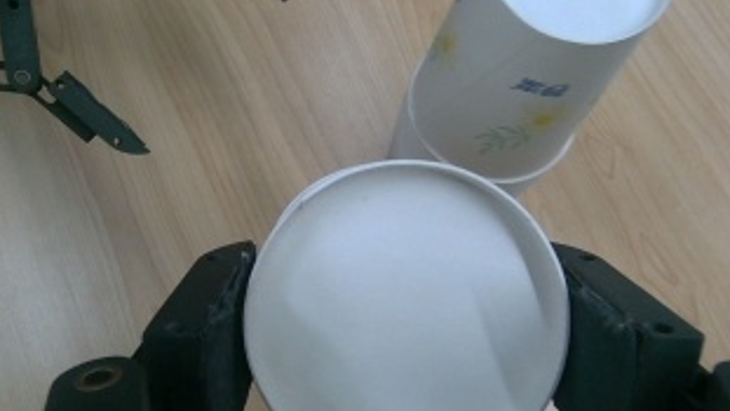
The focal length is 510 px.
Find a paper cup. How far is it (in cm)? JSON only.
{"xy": [407, 313], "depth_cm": 8.8}
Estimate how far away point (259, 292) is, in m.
0.087
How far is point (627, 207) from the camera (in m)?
0.310
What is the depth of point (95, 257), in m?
0.296
